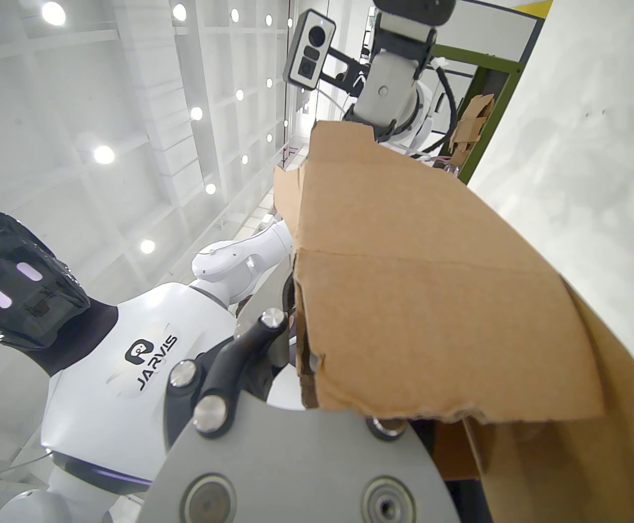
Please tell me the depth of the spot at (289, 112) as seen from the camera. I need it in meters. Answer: 7.136 meters
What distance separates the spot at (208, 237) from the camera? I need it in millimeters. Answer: 5566 millimeters
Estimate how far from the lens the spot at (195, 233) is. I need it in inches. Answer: 212.0 inches
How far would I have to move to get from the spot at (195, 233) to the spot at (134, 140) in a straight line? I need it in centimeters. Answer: 210.1 centimeters
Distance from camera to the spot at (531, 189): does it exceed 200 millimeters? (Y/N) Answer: Y
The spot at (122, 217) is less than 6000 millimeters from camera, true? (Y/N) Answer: Y
